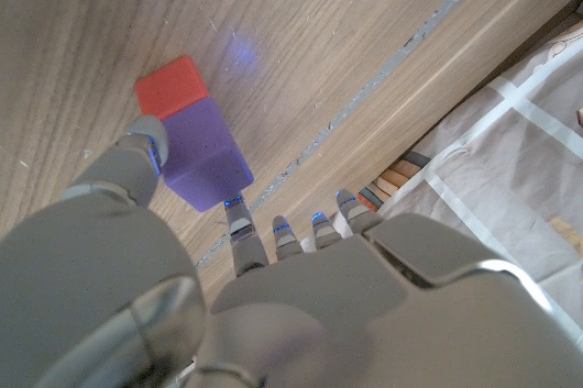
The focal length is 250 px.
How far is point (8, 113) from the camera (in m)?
0.142
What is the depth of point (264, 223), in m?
0.424
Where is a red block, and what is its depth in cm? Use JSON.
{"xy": [172, 89], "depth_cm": 14.8}
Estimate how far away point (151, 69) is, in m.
0.159
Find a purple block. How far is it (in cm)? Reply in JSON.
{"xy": [208, 175], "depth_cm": 13.7}
